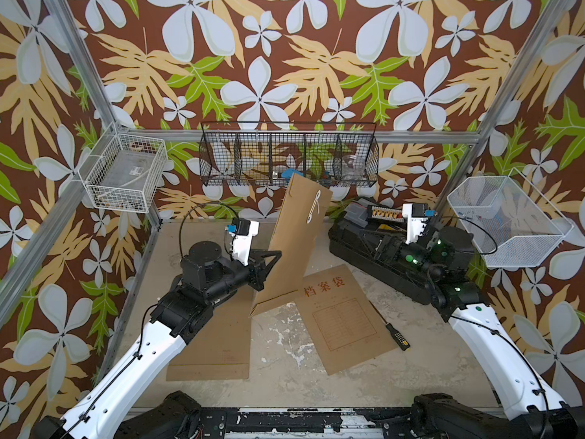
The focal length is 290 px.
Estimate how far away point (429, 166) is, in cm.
106.6
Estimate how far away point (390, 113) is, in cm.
90.7
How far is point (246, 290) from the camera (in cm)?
61.3
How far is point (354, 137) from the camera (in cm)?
93.7
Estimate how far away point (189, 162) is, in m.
1.05
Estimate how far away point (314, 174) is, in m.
1.10
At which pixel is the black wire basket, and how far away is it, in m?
(272, 153), 0.985 m
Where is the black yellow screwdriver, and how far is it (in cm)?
(404, 344), 86.9 cm
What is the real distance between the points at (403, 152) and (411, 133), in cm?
7.4
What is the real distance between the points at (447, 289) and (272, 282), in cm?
35.2
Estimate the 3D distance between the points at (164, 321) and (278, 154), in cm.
70.2
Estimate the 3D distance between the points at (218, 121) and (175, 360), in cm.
75.6
